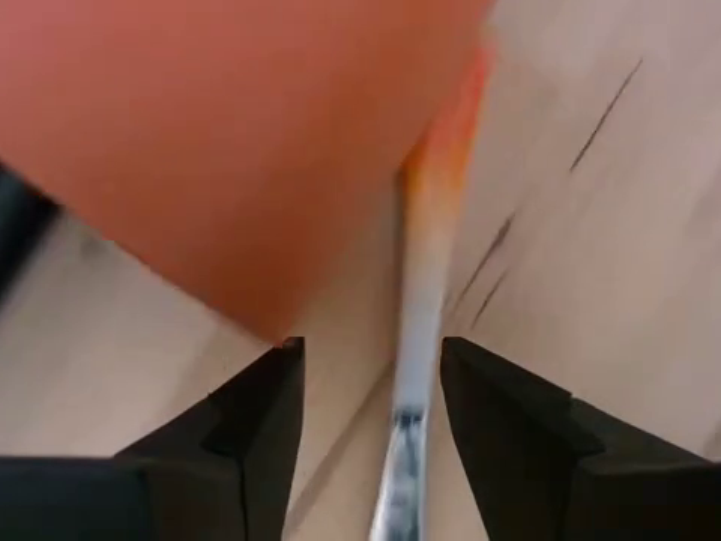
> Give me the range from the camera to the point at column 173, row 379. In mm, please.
130 mm.
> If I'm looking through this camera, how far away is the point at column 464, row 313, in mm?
133 mm.
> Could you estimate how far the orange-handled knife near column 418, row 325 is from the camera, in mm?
129 mm.
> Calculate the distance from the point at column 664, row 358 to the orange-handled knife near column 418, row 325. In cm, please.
6.9 cm.
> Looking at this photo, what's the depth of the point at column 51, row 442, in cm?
12.8 cm.
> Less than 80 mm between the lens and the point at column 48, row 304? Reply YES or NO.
NO.
